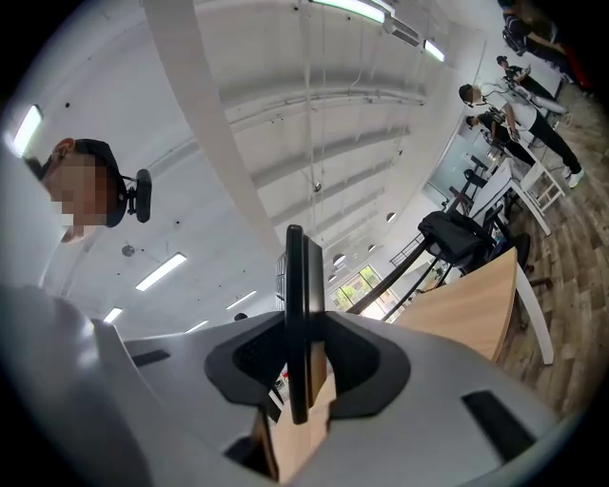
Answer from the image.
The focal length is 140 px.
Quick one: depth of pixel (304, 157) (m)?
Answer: 2.77 metres.
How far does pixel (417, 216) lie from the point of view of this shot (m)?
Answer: 5.65 metres.
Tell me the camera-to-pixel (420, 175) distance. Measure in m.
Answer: 4.46 metres.
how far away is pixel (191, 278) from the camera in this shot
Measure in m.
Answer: 3.30 metres.
